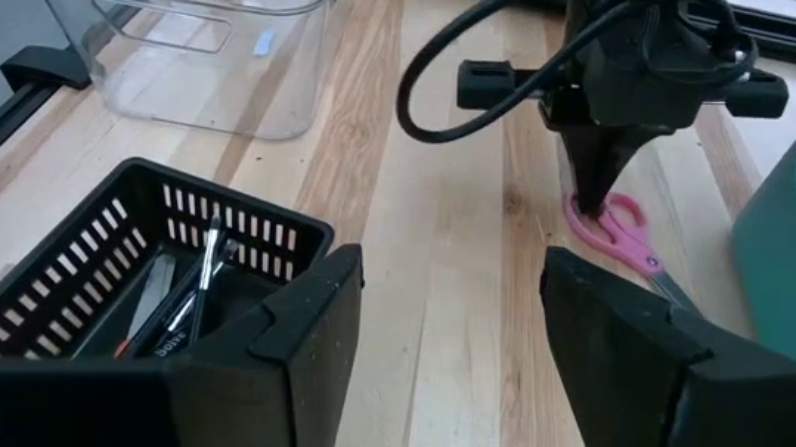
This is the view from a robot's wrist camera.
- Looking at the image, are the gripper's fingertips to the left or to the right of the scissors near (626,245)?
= left
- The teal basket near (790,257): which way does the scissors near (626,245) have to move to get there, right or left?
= right
